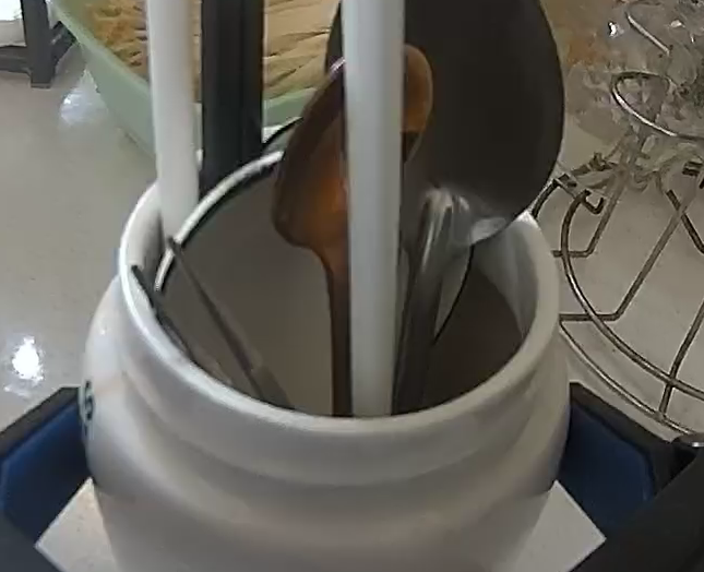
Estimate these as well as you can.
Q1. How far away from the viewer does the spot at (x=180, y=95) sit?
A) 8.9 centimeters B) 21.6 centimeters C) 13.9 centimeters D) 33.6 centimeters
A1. A)

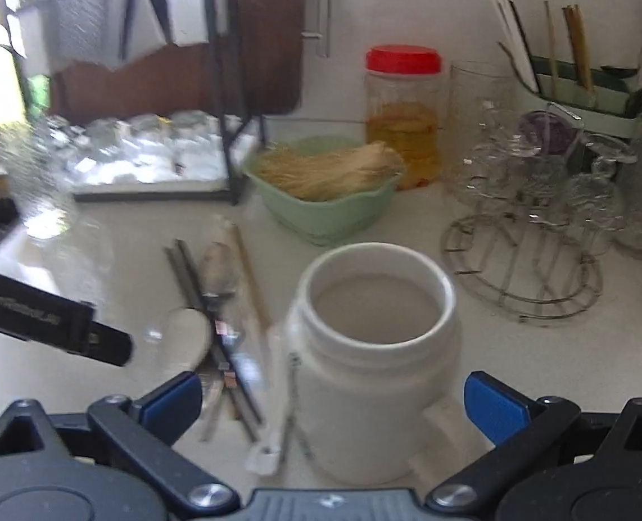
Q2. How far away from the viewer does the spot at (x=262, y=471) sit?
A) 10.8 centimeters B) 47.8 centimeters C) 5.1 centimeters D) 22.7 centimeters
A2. D)

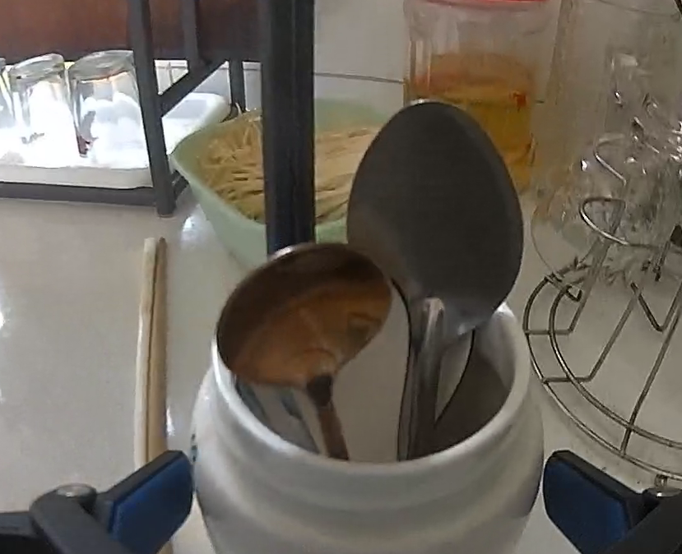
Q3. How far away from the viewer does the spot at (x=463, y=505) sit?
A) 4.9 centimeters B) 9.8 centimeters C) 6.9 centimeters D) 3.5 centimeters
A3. B)

